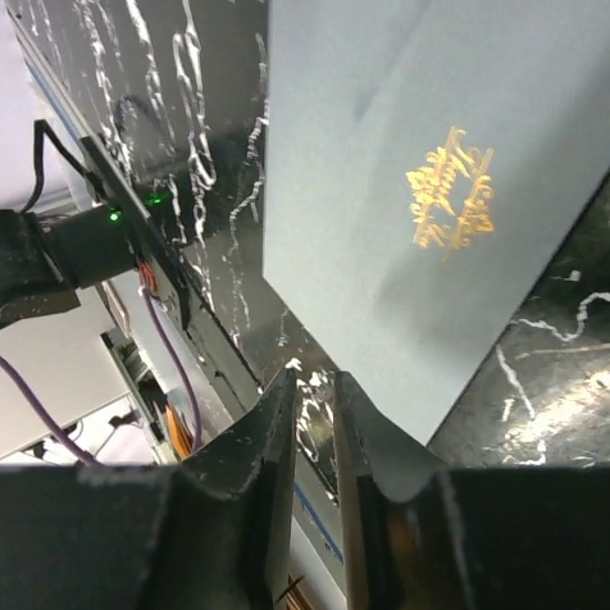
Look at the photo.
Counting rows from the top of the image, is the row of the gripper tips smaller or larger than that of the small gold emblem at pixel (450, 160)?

larger

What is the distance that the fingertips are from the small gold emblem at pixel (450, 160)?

approximately 2.8 inches

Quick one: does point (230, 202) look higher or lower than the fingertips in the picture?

higher

